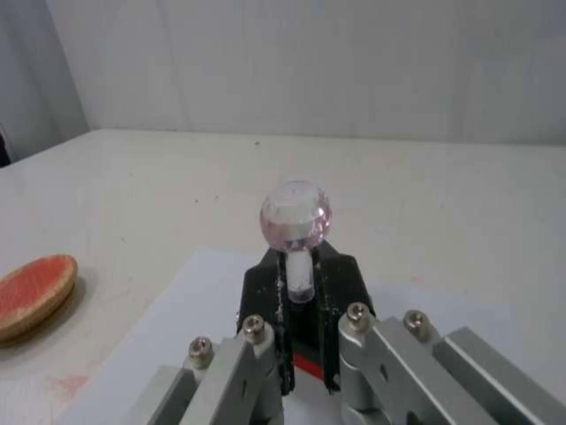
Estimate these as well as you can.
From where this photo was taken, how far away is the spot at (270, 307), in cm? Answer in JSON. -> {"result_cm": 9.5}
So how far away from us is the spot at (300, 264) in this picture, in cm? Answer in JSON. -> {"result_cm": 11.2}
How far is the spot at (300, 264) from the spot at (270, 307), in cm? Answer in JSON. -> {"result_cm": 2.2}
